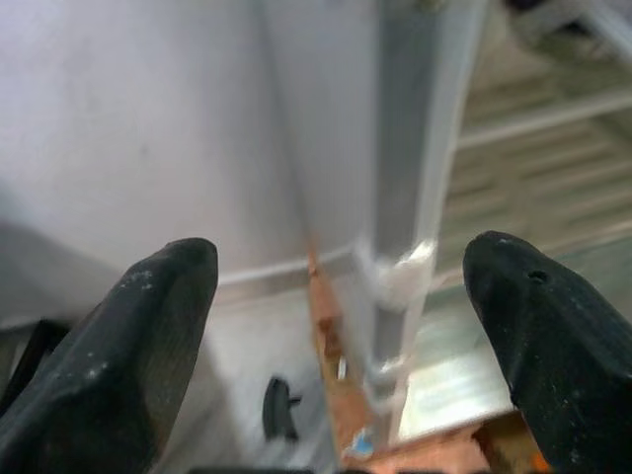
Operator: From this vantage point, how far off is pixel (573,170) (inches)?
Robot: 16.9in
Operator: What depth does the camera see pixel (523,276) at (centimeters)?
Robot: 7.5cm
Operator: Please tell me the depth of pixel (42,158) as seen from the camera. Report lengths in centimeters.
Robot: 60.6cm
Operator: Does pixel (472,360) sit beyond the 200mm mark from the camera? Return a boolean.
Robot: True
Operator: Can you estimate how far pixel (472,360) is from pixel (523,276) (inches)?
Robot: 21.1in
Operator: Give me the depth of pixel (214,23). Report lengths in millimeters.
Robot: 510mm
